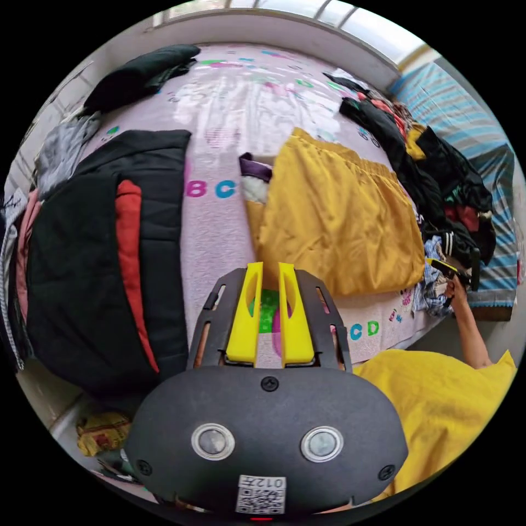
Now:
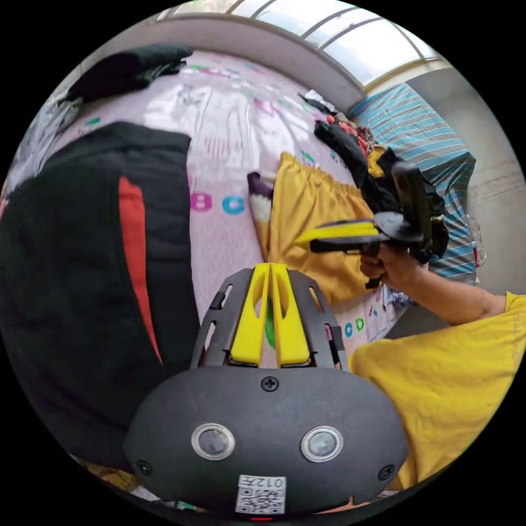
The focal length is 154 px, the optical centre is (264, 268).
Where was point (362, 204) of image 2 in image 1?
[395, 186]
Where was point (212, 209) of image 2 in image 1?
[206, 194]
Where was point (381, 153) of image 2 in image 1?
[420, 132]
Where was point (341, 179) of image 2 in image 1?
[369, 157]
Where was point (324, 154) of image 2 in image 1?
[350, 131]
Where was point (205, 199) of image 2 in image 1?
[201, 185]
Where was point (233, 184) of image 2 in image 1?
[231, 169]
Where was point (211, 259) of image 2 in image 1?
[200, 239]
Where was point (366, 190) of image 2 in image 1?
[404, 173]
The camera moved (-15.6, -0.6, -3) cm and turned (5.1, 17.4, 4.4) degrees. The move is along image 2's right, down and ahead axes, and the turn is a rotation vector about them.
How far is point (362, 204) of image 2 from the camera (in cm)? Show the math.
Same point in image 1: (395, 186)
Lens distortion: too large to triangulate
Depth by eye ≈ 70.7 cm
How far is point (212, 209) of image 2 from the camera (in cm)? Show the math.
Same point in image 1: (206, 194)
Lens distortion: too large to triangulate
Depth by eye ≈ 36.5 cm
